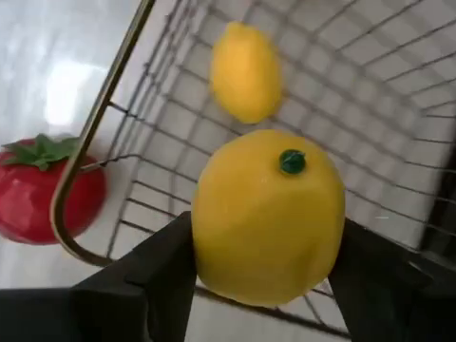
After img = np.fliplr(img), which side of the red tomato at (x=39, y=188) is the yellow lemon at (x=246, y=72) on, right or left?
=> Left
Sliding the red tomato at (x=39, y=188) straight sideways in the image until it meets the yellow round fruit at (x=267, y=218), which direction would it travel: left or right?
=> Right
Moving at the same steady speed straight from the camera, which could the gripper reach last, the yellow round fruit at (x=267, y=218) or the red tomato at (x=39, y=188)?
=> The red tomato
